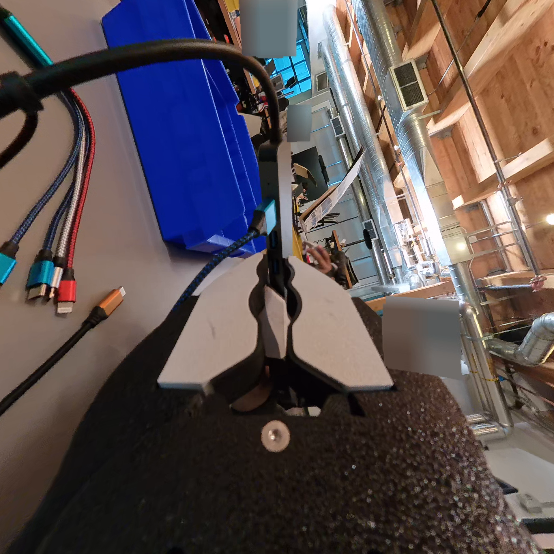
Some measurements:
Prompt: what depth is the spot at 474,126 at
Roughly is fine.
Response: 11 feet.

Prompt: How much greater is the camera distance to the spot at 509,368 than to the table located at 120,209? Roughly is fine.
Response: 10 feet.

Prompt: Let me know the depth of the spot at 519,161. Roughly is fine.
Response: 8 feet.

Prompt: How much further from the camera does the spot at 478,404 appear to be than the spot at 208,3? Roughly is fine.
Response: 6 feet.

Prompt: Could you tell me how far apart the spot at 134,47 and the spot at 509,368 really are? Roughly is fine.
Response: 16 feet.

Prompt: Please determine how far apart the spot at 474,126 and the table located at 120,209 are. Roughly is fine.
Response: 15 feet.

